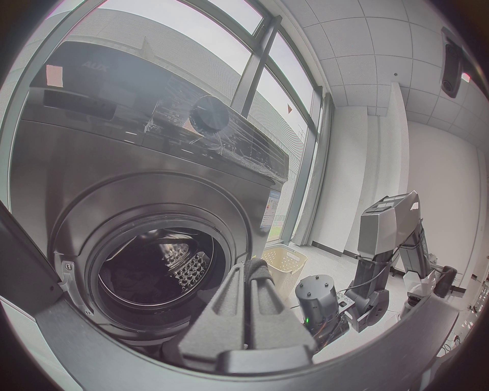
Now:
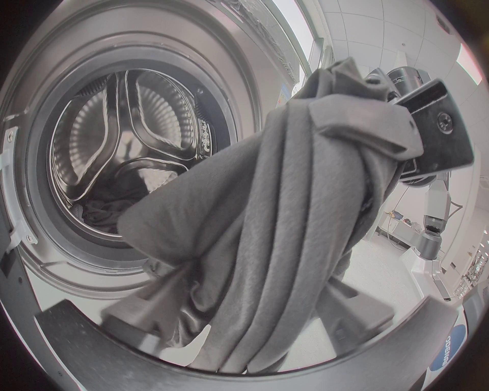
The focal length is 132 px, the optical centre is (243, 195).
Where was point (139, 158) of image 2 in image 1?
[156, 236]
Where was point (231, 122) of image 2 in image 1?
[224, 242]
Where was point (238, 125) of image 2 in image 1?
[230, 241]
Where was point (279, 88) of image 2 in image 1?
[267, 197]
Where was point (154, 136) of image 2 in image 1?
hidden
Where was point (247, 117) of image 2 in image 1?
[238, 233]
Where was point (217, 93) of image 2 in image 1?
[211, 231]
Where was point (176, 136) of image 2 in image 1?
hidden
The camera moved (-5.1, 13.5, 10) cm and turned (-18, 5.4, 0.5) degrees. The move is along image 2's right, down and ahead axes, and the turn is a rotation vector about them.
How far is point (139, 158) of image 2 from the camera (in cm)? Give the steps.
Match in image 1: (156, 236)
Lens distortion: too large to triangulate
Depth: about 32.7 cm
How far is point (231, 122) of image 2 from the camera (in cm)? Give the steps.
Match in image 1: (224, 242)
Lens distortion: too large to triangulate
Depth: about 20.0 cm
